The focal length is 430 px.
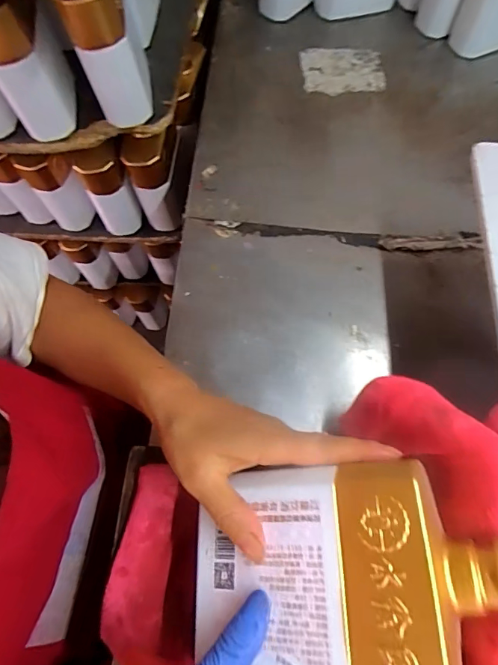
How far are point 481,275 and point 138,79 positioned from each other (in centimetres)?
42.9

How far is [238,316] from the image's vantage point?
0.422 m

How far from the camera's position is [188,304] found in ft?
1.414

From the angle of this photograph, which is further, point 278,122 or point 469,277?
point 278,122

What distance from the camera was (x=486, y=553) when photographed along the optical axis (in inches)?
8.34

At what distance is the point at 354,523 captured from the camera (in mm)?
227

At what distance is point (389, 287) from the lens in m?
0.481

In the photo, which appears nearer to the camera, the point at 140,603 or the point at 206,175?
the point at 140,603

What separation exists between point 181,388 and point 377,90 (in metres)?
0.487

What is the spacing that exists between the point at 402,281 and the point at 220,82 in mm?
367

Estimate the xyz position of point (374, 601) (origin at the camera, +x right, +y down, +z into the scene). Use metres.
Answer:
(0.061, 0.131, 0.210)

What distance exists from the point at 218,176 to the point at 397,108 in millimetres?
234

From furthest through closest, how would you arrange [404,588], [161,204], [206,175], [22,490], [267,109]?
[161,204] → [267,109] → [206,175] → [22,490] → [404,588]

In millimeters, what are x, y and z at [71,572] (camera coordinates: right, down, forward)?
(-137, 185, 333)

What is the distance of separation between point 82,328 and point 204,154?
0.928ft

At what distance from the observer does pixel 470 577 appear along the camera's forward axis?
209 mm

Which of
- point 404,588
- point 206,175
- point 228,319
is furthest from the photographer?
point 206,175

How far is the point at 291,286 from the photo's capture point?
440 mm

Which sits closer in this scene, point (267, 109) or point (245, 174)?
point (245, 174)

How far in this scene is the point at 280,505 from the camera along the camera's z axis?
9.84 inches

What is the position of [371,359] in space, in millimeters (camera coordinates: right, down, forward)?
(117, 25, 412)

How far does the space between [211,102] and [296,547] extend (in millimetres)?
538

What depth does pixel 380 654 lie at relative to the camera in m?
0.200
